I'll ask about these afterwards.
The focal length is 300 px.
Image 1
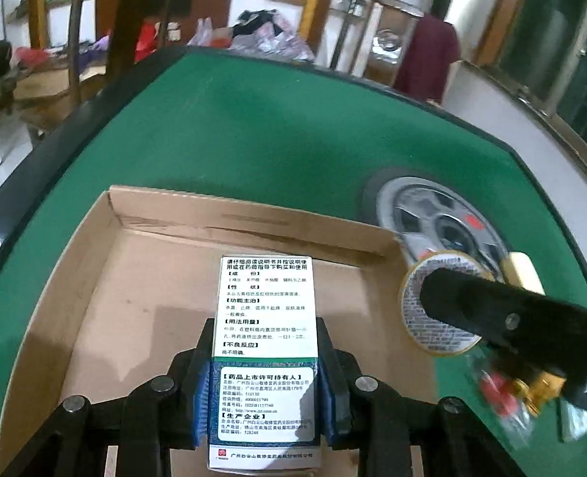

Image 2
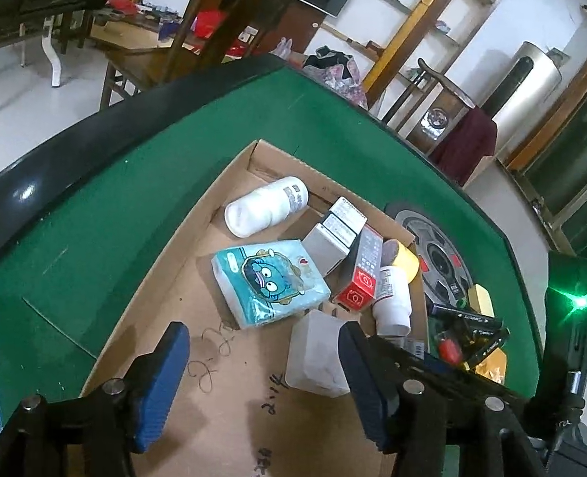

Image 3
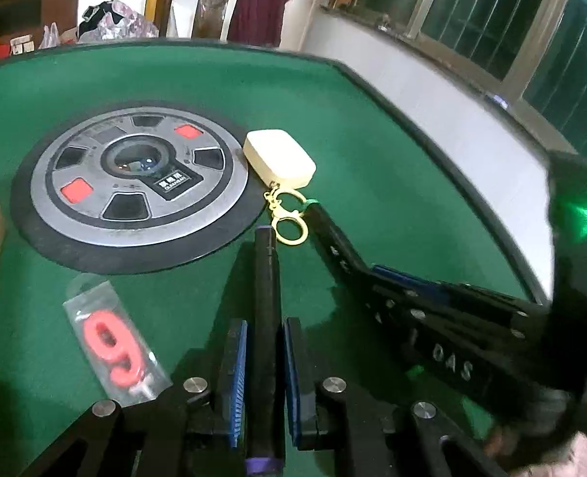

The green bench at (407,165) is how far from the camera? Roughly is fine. 370 mm.
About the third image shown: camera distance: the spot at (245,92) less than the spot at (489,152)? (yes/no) Yes.
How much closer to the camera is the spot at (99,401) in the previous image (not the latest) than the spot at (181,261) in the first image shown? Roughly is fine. 121 mm.
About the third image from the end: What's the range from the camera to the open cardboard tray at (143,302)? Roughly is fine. 156 mm.
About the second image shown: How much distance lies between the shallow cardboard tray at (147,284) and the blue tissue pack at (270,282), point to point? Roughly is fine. 80 mm.
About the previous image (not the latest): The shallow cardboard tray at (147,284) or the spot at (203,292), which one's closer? The shallow cardboard tray at (147,284).
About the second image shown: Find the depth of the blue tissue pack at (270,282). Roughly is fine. 190 mm.
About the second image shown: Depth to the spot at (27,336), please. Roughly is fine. 105 mm.
